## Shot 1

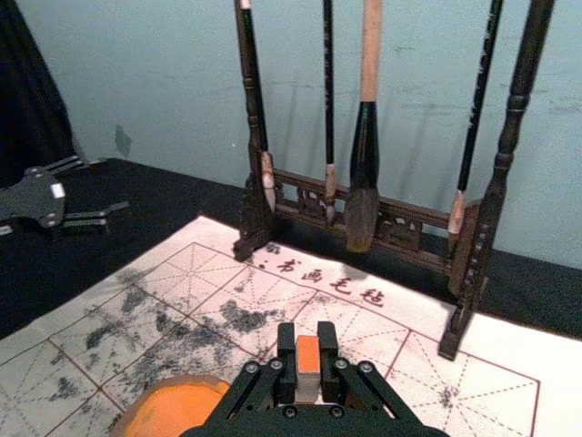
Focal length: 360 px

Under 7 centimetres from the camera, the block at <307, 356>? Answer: no
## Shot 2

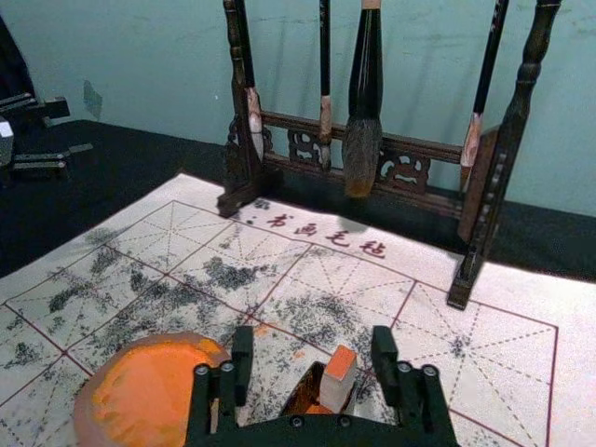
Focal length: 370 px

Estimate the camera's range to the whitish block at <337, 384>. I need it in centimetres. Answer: about 15.9 centimetres
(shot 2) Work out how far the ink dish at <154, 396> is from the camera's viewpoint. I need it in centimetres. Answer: about 22.3 centimetres
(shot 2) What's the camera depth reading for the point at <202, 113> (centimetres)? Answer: about 57.4 centimetres
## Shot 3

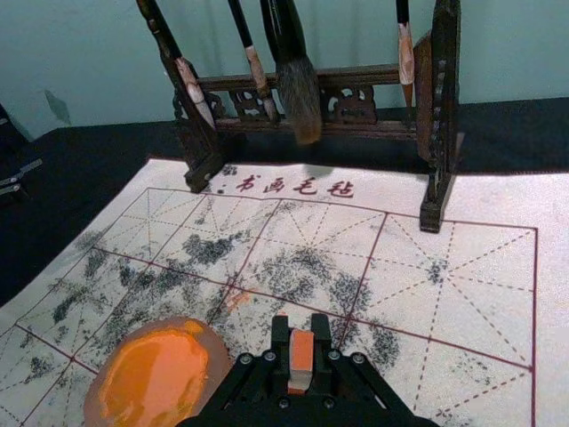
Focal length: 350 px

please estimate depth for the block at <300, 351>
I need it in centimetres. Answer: about 14.7 centimetres
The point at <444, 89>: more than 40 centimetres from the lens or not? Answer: no
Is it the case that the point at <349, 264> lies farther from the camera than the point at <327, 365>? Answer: yes
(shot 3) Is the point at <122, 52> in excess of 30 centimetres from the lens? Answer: yes
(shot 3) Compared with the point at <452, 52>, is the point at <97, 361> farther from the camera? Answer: yes
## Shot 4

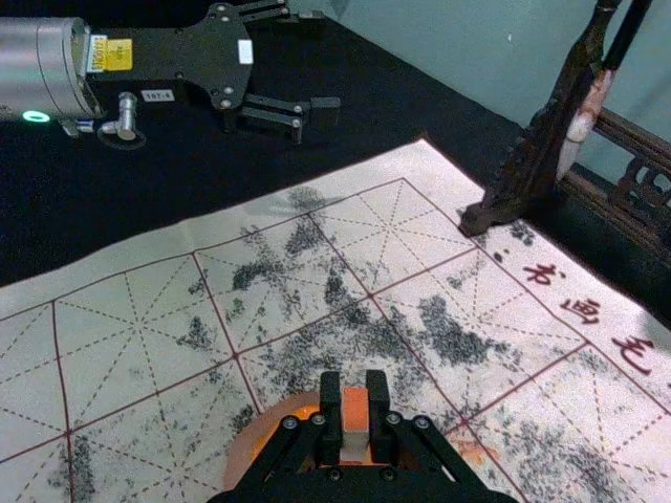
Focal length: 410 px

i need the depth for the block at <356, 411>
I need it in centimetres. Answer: about 15.0 centimetres
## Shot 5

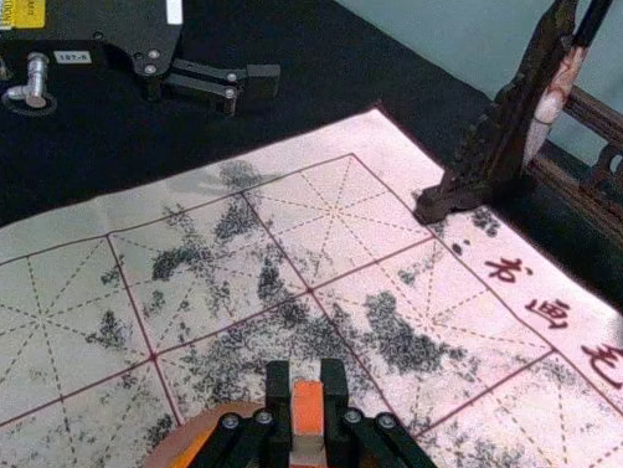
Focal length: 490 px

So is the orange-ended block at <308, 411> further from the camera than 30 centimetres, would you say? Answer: no
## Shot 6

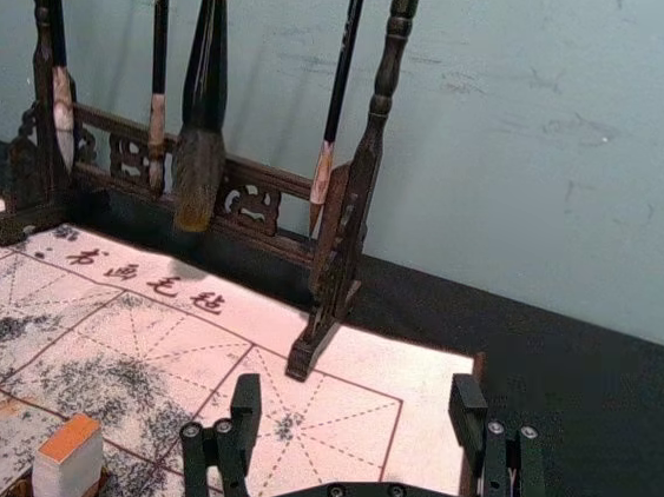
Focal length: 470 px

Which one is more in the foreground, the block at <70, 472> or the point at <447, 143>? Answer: the block at <70, 472>
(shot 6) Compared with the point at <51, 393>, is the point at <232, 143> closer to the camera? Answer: no
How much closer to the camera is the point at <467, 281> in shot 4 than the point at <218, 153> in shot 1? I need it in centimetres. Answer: 32.5 centimetres
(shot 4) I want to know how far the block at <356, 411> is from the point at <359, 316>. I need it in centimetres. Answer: about 12.8 centimetres
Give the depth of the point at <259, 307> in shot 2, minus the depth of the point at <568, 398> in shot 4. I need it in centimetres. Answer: 6.3 centimetres
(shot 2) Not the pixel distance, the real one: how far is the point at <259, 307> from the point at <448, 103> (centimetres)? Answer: about 28.4 centimetres
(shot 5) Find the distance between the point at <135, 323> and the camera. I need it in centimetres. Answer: about 27.5 centimetres
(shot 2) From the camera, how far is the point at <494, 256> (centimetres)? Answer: about 32.1 centimetres
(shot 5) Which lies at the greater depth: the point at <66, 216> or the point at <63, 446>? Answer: the point at <66, 216>
